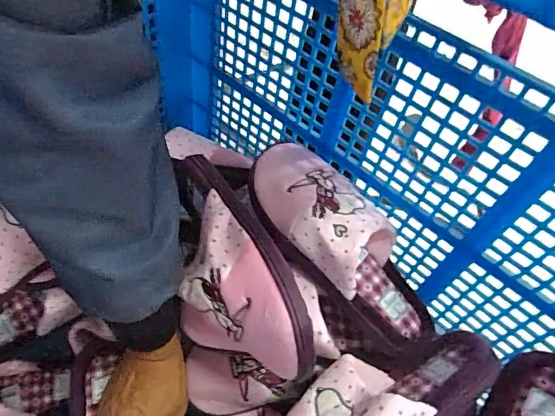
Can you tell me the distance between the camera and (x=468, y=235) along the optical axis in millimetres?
441

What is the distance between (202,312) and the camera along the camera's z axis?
40.1 centimetres

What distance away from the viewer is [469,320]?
1.646 ft

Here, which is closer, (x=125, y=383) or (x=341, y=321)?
(x=125, y=383)

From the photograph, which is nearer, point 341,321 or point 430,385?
point 430,385

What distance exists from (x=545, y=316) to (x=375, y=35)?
1.062 feet

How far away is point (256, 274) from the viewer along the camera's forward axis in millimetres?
361

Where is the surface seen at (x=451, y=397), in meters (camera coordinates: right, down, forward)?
(0.139, 0.155, 0.384)

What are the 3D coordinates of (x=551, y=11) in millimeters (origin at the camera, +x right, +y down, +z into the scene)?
(162, -118, 307)

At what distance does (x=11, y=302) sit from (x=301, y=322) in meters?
0.390

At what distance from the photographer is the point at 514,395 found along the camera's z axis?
1.346ft

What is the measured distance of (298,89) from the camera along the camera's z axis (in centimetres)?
49.1

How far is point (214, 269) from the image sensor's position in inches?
14.87

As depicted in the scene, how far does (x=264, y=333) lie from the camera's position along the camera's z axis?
1.185 ft

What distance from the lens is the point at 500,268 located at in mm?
438

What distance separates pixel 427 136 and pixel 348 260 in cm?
12.5

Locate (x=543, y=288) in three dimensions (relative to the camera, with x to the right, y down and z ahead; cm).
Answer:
(22.1, 7.0, 41.8)

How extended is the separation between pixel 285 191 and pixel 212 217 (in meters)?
0.080

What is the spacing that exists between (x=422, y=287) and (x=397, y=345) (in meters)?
0.121

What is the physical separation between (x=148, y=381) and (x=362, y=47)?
33.6cm

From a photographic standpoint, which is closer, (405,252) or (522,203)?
(522,203)

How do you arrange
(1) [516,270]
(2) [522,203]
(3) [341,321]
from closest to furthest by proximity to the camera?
(2) [522,203] < (1) [516,270] < (3) [341,321]

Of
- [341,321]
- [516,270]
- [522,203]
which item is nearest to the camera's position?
[522,203]
